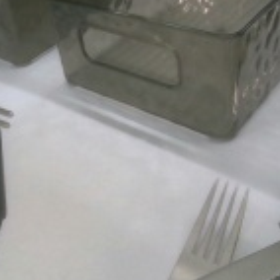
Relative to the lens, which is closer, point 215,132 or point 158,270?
point 158,270

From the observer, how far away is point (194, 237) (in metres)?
0.229

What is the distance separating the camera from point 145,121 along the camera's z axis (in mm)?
303

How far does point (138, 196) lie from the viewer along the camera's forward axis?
254 millimetres

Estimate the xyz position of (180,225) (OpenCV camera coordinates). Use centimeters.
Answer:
(2.1, 4.6, 23.6)

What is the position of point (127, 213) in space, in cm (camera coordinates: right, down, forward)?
(-0.8, 4.2, 24.4)

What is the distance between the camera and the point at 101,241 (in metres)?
0.231

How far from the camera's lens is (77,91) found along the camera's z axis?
1.114ft

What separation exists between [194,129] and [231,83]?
0.157 feet

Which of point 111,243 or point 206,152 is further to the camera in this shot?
point 206,152

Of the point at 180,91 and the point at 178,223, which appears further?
the point at 180,91

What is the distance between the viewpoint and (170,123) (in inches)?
11.78

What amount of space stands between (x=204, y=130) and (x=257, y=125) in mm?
37

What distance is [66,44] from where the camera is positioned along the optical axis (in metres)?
0.319

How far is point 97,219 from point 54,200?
32 millimetres

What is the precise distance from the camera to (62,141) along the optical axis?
296 mm
